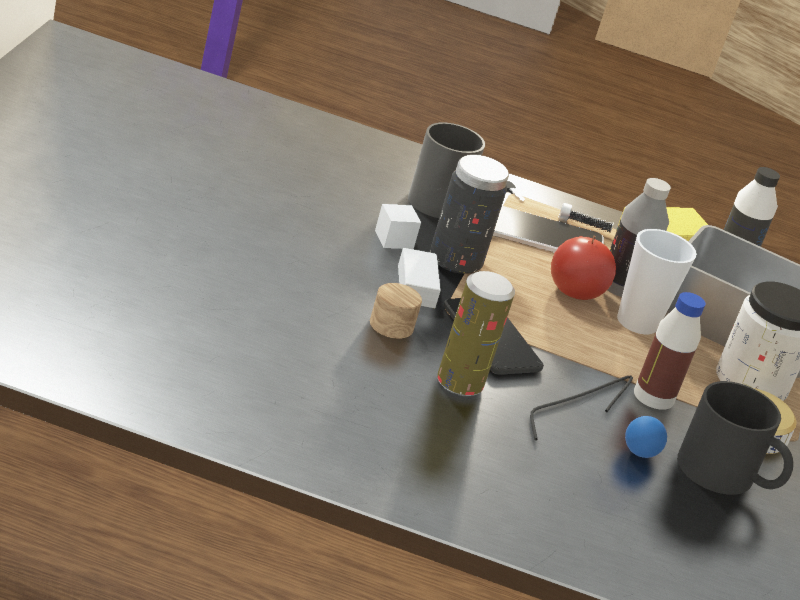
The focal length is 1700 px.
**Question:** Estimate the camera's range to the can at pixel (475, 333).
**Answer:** 179 cm

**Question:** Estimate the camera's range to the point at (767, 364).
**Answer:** 194 cm

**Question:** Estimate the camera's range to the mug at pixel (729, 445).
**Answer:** 178 cm

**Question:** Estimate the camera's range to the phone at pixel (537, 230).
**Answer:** 218 cm

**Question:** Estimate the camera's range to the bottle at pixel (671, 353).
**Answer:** 187 cm

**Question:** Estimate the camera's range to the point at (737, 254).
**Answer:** 215 cm

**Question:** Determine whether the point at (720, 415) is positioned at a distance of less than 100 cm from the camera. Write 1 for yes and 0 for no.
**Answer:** 0

